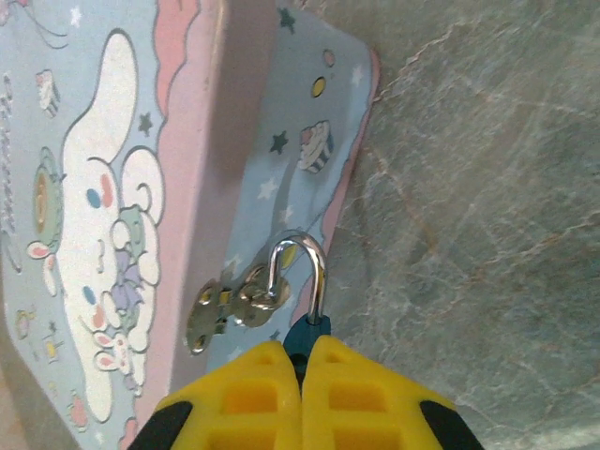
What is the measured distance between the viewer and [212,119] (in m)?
0.076

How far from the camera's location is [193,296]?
0.304 feet

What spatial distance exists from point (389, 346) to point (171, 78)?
118 mm

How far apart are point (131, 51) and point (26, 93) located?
0.068m

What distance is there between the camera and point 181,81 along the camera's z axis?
0.254 feet

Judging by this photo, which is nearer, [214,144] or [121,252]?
[214,144]

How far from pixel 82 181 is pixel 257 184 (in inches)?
2.29

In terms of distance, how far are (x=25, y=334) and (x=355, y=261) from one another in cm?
15.5

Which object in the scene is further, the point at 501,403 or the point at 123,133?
the point at 501,403

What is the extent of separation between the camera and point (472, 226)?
0.384ft

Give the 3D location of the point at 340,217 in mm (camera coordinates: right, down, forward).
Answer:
(15, -2, 146)

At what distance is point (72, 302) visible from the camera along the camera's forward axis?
0.131 meters

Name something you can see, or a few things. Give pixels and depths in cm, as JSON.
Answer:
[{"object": "small metal hasp", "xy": [225, 305], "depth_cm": 10.3}]

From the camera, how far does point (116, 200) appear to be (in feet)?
0.330

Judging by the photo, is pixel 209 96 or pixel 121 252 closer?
pixel 209 96

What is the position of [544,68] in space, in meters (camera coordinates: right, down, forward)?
(0.066, -0.042, 0.100)

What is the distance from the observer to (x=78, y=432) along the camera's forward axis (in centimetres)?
14.7

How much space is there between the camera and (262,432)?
57mm
